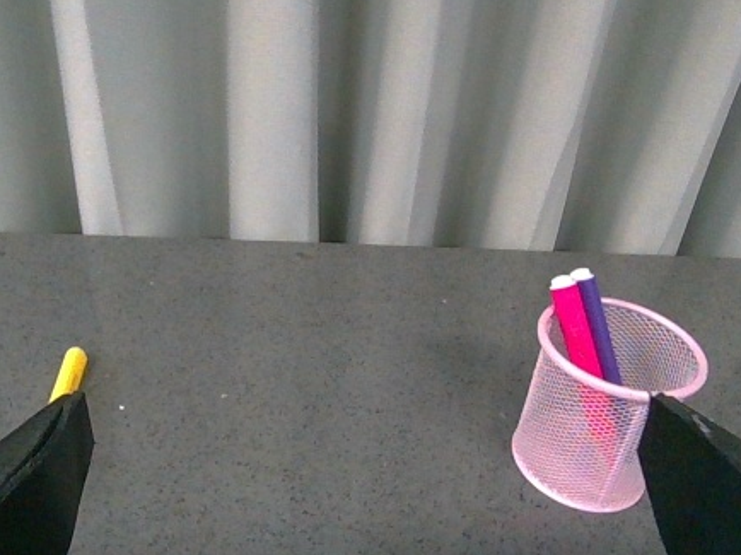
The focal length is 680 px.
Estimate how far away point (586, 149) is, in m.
0.635
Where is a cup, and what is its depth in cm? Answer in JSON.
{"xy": [588, 431], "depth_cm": 37.2}
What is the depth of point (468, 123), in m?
0.636
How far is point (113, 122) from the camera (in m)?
0.600
